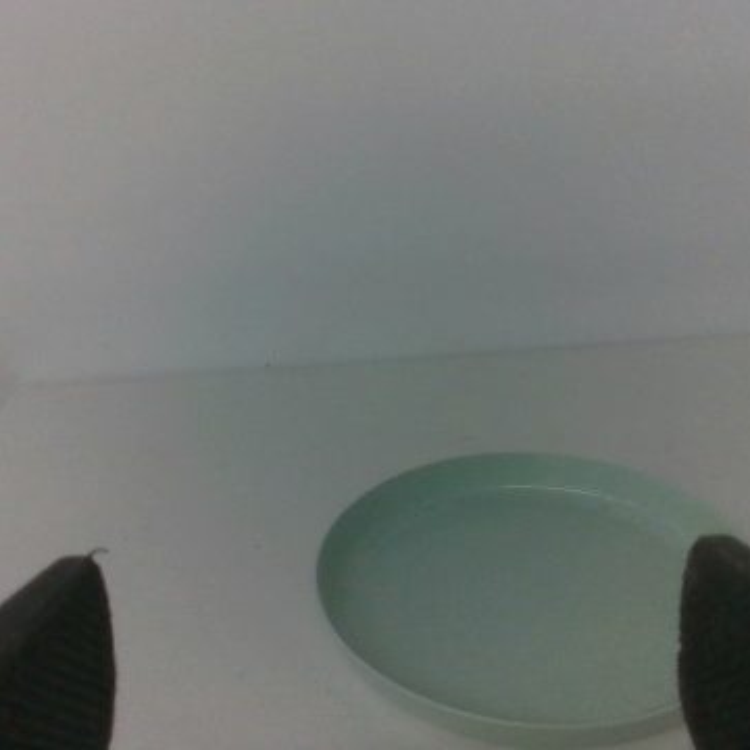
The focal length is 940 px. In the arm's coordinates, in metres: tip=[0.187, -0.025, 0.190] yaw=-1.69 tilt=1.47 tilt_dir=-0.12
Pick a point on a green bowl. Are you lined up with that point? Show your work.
Green bowl: pixel (519, 588)
Spot straight below the gripper: below the image
Error right in the image: about 0.062 m
Error up in the image: about 0.237 m
Image right, in the arm's axes = (cos(yaw), sin(yaw)) = (cos(-1.69), sin(-1.69)) = (-0.119, -0.993)
Image up, in the arm's axes = (-sin(yaw), cos(yaw)) = (0.993, -0.119)
Move = error right * image right + error up * image up = 0.062 * (-0.119, -0.993) + 0.237 * (0.993, -0.119) = (0.228, -0.090) m
Target = tip + move = (0.187, -0.025) + (0.228, -0.090) = (0.415, -0.115) m
Length of the move = sqrt(0.228^2 + (-0.090)^2) = 0.245 m
Lined up (within 0.02 m)? 0.245 >= 0.02, so no
